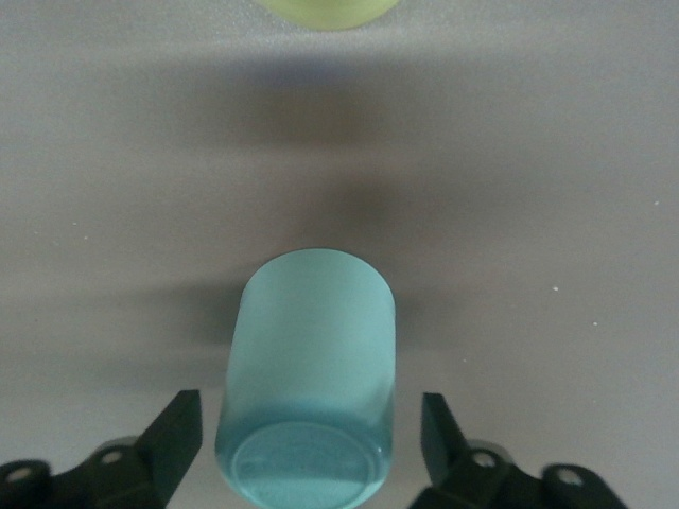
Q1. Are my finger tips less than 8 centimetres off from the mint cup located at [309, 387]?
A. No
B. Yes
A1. B. Yes

